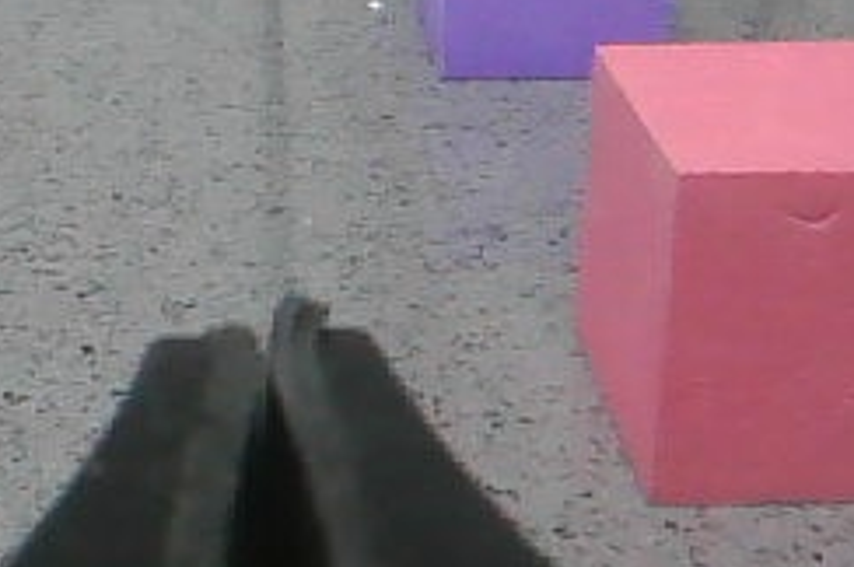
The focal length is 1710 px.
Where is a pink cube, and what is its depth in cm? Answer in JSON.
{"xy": [810, 215], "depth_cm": 26.7}
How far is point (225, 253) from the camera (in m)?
0.37
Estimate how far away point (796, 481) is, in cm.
28.2
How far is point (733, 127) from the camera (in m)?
0.28
